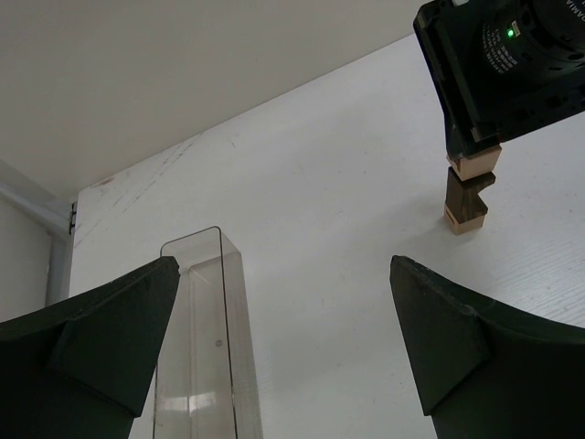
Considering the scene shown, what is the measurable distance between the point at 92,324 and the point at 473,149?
0.235m

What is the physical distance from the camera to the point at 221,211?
500 millimetres

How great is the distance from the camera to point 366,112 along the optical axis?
20.45 inches

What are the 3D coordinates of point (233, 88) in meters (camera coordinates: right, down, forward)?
(-0.097, -0.215, 0.563)

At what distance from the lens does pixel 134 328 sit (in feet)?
0.369

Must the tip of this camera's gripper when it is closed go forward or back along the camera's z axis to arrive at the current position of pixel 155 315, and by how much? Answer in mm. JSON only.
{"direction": "back", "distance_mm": 20}

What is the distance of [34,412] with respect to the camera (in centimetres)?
7.1

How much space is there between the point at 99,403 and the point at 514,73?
9.17 inches

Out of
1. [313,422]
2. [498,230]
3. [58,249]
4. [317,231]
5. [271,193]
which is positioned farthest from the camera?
[58,249]

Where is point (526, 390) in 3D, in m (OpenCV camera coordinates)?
(0.041, 0.029, 0.062)

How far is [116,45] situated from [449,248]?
481 millimetres

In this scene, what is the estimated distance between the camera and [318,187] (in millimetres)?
472

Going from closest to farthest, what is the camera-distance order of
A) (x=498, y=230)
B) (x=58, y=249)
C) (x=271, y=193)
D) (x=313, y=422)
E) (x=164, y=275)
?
(x=164, y=275) < (x=313, y=422) < (x=498, y=230) < (x=271, y=193) < (x=58, y=249)

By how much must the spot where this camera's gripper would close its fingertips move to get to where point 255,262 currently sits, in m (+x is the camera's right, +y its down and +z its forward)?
(-0.043, 0.030, 0.290)

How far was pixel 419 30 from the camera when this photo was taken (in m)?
0.231

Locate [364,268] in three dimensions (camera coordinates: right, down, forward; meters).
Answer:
(0.076, 0.048, 0.393)

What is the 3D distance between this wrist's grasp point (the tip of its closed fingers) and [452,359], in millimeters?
77

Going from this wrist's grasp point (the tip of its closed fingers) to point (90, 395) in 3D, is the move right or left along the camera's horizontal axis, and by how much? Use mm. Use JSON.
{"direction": "left", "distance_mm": 45}

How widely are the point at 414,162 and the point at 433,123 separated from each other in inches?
2.73

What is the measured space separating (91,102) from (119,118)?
4.2 centimetres

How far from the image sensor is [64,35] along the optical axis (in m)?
0.436

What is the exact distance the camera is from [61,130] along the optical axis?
52.9cm

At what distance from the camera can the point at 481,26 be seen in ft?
0.652

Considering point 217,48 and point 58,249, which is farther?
point 58,249

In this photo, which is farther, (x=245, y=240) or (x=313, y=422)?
(x=245, y=240)

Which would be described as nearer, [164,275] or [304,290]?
[164,275]

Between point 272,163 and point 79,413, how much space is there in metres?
0.457
